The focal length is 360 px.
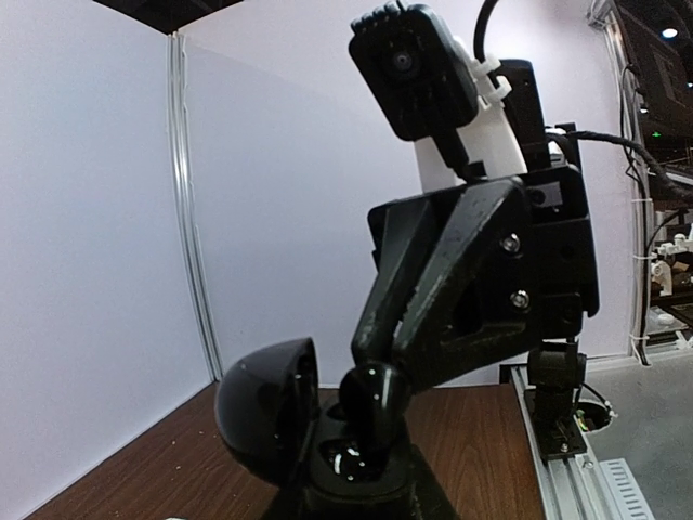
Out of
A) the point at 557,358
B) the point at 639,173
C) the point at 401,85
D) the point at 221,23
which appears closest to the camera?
the point at 401,85

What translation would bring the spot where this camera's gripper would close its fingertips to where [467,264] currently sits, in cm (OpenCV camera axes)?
(3.0, -5.5, 0.7)

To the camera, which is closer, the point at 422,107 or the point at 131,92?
the point at 422,107

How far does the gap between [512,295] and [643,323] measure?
0.728m

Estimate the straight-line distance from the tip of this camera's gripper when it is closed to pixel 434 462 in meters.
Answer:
0.448

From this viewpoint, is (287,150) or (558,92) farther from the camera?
(287,150)

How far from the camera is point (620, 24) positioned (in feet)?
1.337

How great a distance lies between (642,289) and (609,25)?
21.51 inches

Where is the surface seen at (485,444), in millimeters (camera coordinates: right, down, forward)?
(195, 262, 482)

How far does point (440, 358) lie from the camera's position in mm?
93

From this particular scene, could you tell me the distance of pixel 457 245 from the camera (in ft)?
0.341

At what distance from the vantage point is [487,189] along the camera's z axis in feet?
0.395

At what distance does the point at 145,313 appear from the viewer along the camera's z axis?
27.69 inches

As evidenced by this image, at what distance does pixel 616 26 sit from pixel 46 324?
1205mm

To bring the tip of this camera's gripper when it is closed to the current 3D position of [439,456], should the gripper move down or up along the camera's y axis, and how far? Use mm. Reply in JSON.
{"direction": "down", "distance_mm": 219}

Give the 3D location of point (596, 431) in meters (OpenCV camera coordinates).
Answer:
(0.362, 0.243, 0.431)

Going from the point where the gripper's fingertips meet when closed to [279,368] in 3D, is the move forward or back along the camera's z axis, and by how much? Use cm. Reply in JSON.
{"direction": "back", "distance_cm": 2.0}

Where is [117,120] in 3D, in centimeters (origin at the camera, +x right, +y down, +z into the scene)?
(-52.7, -33.0, 63.9)

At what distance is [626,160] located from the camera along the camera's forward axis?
567mm

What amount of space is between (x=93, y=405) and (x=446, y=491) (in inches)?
24.56

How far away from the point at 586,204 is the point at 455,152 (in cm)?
5.8

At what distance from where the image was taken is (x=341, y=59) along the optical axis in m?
0.695

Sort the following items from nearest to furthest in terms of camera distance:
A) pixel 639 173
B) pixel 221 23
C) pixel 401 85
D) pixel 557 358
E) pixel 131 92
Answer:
pixel 401 85 < pixel 557 358 < pixel 639 173 < pixel 131 92 < pixel 221 23

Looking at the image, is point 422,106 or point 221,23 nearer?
point 422,106

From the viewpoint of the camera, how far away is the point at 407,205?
146 millimetres

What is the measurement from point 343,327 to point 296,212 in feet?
0.888

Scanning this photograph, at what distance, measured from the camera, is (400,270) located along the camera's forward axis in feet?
0.369
